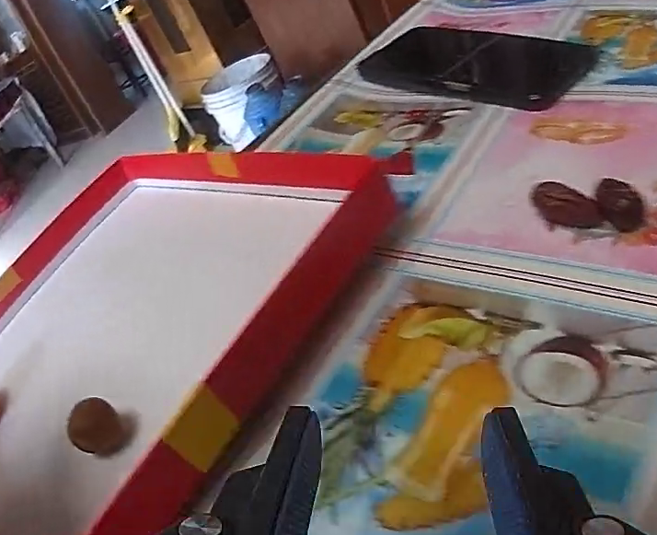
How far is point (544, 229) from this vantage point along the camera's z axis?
0.773ft

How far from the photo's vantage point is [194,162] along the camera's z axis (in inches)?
13.92

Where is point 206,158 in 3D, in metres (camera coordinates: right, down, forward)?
(-0.076, -0.067, 0.341)

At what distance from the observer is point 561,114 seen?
0.954ft

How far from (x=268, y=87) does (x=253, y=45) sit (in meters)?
0.453

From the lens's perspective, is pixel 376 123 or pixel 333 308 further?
pixel 376 123

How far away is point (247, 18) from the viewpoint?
2108mm

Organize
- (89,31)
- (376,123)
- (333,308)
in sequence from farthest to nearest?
(89,31), (376,123), (333,308)

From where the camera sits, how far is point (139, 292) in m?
0.307

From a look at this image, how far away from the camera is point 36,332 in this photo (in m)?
0.331

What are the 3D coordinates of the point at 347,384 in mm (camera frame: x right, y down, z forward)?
(7, 46, 219)

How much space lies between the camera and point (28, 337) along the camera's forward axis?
33.1 cm

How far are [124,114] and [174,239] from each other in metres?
3.708

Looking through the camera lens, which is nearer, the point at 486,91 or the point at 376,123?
the point at 486,91

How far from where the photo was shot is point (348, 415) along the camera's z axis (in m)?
0.207

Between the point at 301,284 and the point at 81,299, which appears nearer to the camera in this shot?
the point at 301,284

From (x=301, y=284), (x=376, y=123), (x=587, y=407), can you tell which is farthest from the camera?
(x=376, y=123)

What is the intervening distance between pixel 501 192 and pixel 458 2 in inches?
12.16

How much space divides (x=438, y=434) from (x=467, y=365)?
3.0cm

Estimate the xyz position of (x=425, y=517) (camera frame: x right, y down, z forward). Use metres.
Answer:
(0.029, 0.078, 0.164)

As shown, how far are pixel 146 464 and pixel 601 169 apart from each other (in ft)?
0.767

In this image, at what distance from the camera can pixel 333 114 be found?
15.51 inches

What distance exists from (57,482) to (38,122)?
12.667 feet
